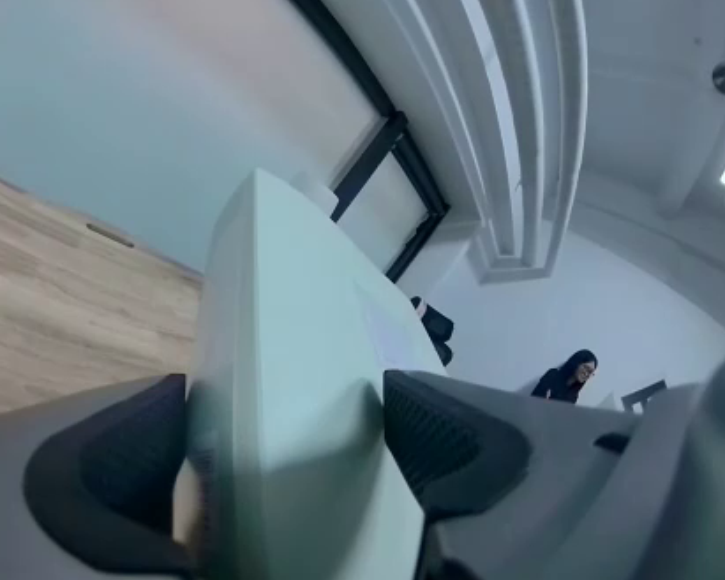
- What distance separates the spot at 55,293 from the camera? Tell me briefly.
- Roughly 0.217 m from the viewpoint.
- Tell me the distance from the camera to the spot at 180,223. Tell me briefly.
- It's roughly 0.865 m from the lens.
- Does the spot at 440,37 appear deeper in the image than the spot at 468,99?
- No
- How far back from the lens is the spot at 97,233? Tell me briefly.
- Looks like 0.385 m.
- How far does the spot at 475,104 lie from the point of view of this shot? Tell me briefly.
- I'd estimate 1.171 m.
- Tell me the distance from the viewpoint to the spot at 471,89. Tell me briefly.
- The spot at 471,89 sits about 1.077 m away.
